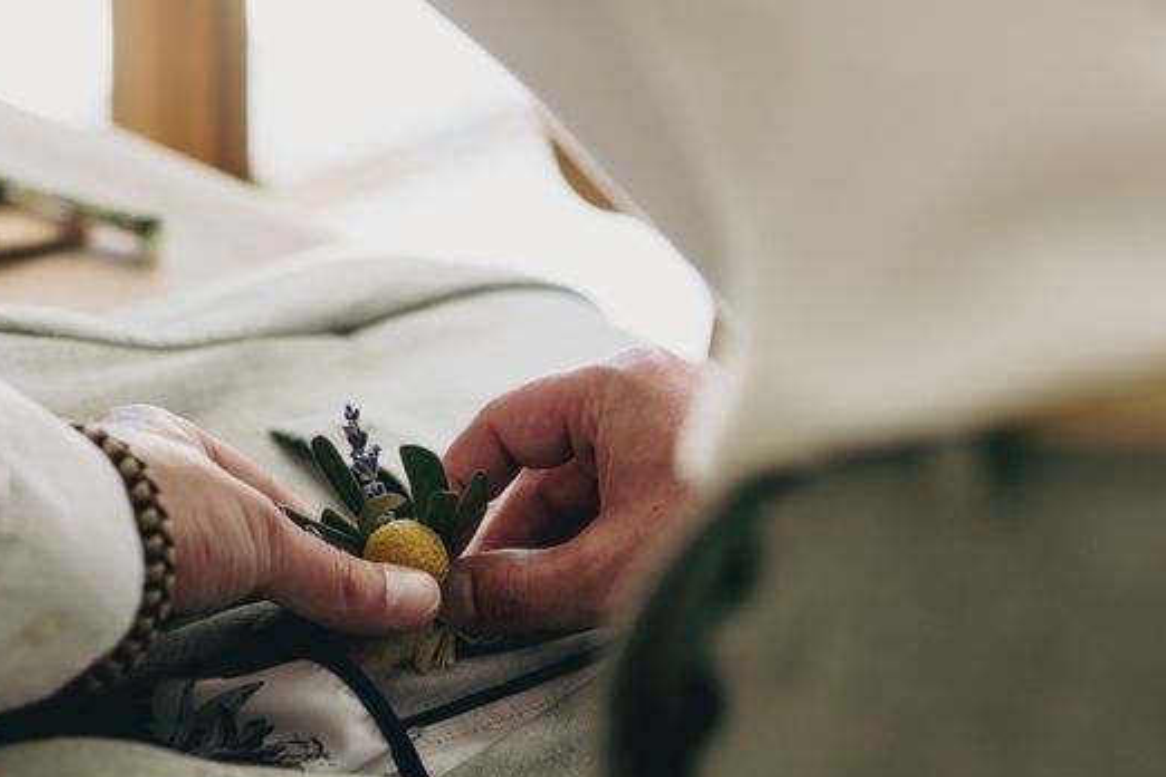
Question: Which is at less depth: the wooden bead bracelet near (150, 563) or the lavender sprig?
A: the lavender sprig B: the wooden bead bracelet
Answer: B

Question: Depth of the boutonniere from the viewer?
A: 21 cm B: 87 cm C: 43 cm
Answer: B

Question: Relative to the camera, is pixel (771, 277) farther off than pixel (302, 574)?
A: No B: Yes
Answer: A

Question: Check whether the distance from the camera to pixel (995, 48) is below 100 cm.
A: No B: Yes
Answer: B

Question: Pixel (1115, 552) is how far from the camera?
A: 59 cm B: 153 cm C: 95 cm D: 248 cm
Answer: A

